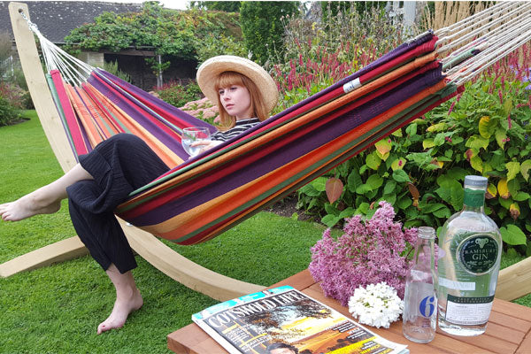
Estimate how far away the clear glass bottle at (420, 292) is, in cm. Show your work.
Opposite edges: (424, 226), (418, 343)
Real size ≈ 26.9 cm
Size in the image = √((424 - 418)² + (343 - 226)²) = 117 px
Focal length ≈ 440 px
Distance from the camera = focal length · real size / size in the image = 440 · 26.9 / 117 = 101.2 cm
